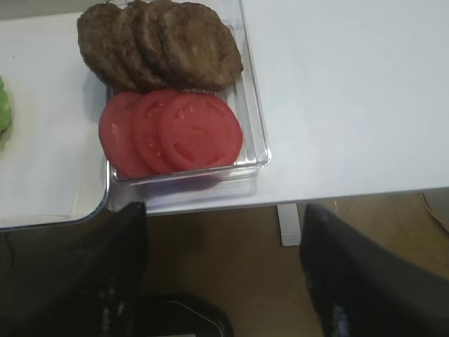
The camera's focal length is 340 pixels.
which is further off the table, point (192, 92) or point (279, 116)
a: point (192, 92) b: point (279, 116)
a
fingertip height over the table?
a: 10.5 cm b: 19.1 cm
b
